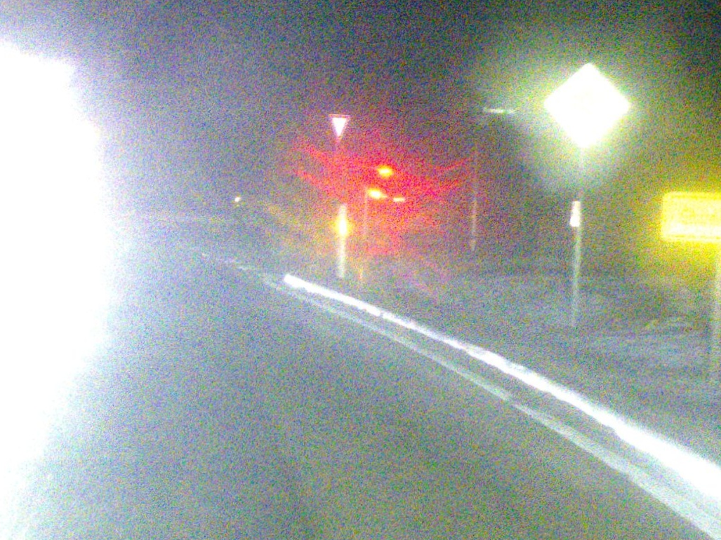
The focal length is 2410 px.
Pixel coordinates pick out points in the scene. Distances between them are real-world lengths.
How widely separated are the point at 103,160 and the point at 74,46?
12.3ft

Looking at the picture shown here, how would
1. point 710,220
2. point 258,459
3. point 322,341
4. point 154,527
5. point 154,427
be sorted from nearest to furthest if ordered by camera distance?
point 154,527
point 258,459
point 154,427
point 710,220
point 322,341

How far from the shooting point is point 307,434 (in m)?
14.6

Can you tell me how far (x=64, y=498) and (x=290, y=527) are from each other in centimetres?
172

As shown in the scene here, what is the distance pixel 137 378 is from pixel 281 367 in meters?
1.43

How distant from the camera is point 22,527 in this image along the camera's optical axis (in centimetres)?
1072

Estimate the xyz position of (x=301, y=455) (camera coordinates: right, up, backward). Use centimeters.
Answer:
(-33, -104, -1361)

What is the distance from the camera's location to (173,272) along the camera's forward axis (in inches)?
3053

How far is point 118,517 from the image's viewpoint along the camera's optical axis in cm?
1059

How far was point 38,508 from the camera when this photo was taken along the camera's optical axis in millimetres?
11107

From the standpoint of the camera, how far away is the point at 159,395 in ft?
57.0

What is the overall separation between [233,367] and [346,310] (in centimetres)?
853

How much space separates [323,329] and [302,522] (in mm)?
13325

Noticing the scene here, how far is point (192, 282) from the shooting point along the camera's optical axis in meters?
77.3

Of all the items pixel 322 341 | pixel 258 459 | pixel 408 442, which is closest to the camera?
pixel 258 459

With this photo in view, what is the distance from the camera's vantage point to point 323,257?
3319 cm

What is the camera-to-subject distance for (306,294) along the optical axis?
102 ft

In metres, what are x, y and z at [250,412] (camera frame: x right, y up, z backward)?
(-0.75, -0.96, -16.38)

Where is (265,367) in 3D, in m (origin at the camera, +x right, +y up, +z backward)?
(-0.77, -0.79, -19.56)

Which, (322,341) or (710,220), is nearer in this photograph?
(710,220)

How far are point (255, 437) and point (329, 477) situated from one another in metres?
1.91

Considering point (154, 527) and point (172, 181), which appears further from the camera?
point (172, 181)

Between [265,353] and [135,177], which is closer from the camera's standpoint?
[265,353]
